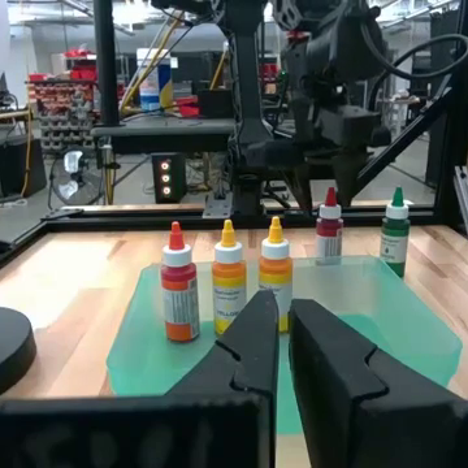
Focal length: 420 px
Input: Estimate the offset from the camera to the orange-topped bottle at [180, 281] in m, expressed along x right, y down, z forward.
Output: (-0.068, 0.043, 0.423)
